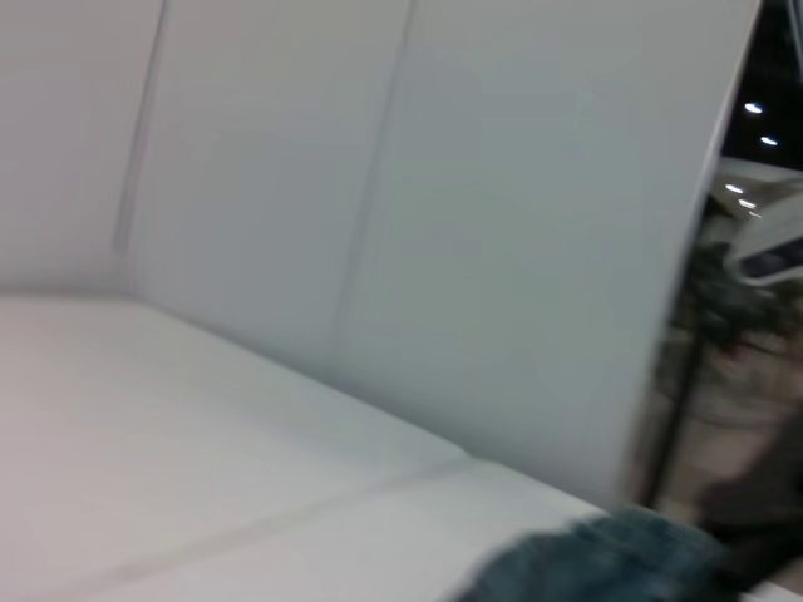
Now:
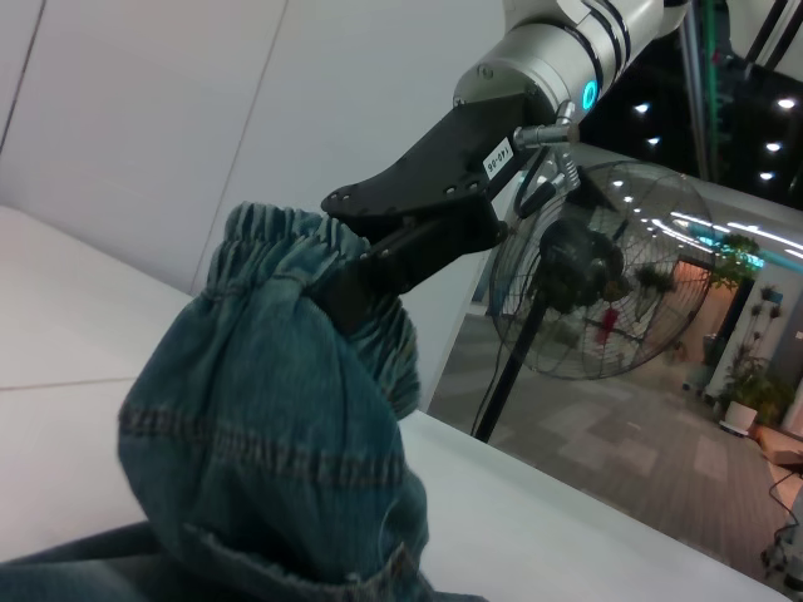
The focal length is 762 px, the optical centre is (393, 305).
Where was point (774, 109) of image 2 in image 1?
out of view
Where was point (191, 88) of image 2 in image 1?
[317, 164]
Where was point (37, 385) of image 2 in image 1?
[185, 550]
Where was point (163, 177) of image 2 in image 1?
[295, 261]
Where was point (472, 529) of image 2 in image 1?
out of view
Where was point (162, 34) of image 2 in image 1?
[283, 112]
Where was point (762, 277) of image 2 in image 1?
out of view
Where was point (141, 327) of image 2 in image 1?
[288, 441]
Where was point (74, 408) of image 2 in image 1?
[230, 580]
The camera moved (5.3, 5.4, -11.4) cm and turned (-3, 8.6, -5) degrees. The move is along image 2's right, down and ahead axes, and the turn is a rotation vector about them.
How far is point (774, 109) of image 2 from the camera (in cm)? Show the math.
In image 1: out of view, so can't triangulate
Depth by eye ≈ 498.8 cm
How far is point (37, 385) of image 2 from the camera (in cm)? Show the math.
In image 1: (185, 550)
Lens distortion: small
Without the rotation = (185, 550) rotated by (3, -8.6, 5) degrees = (40, 494)
Parallax in y = 494 − 385 = 109 px
Pixels from centre = 494 − 305 = 189 px
Depth = (focal length × move down − pixels from centre × move ahead) ÷ parallax = (762 × 5.4 − 189 × (-11.4)) ÷ 109 = (4114.8 − (-2154.6)) ÷ 109 = 6269.4 ÷ 109 = 57.5 cm
